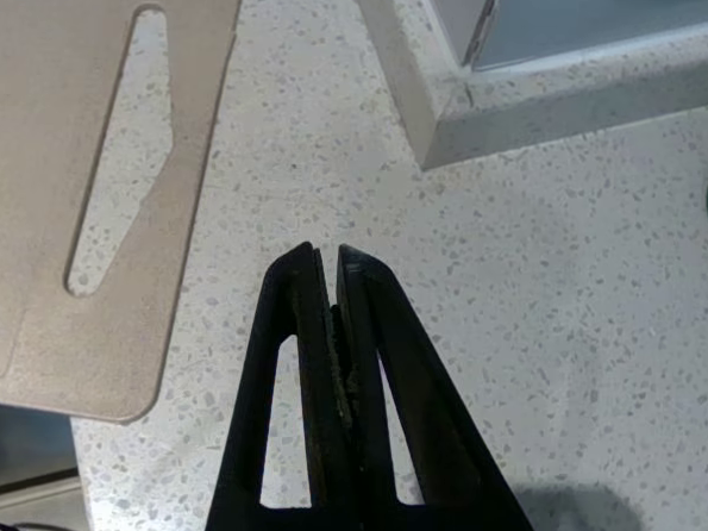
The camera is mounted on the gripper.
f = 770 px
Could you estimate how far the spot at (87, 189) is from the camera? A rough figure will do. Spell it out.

Thirty-four centimetres.

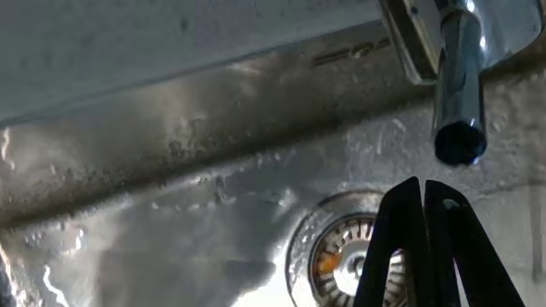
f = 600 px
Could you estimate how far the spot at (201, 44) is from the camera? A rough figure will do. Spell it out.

Twenty-two centimetres.

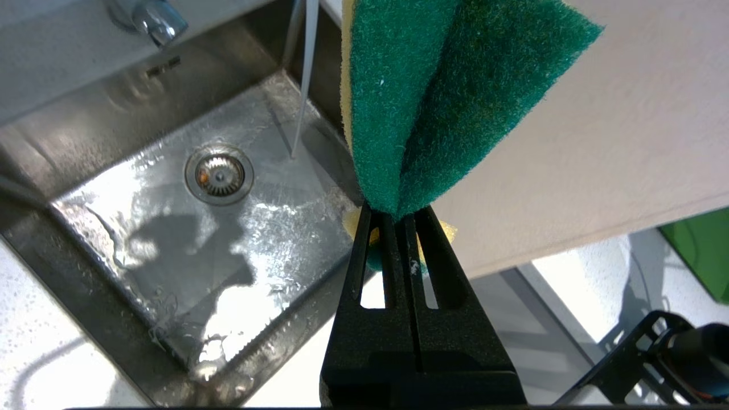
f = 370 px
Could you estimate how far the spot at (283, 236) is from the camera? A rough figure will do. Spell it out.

Sixty-six centimetres.

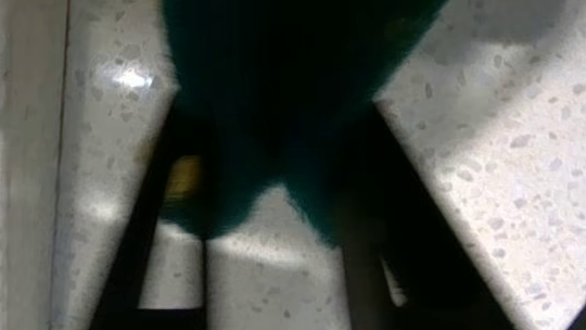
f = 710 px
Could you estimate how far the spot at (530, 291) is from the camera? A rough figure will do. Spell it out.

Twenty centimetres.

